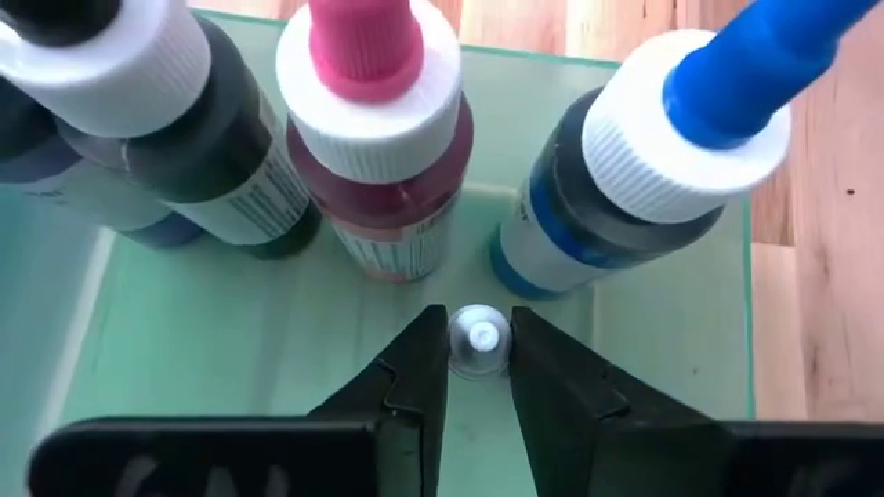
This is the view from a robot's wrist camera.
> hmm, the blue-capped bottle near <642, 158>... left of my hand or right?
That's right.
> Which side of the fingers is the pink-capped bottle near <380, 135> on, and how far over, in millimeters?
Close to 19 mm to the left.
